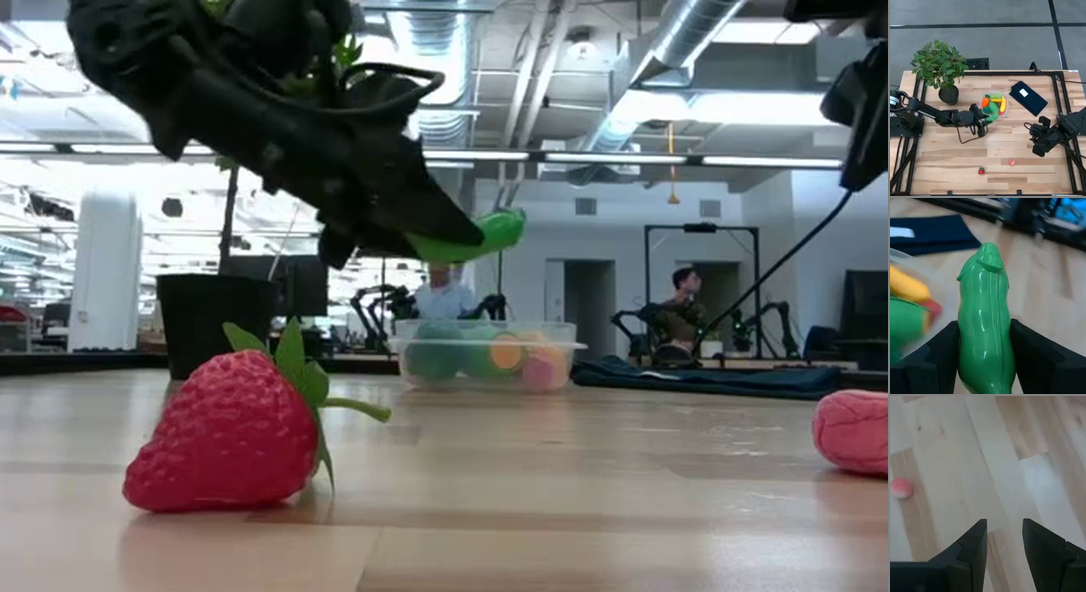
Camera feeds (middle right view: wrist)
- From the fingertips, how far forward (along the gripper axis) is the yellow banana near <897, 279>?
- Roughly 0.113 meters ahead of the tips.
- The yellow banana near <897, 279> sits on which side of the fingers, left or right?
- The answer is left.
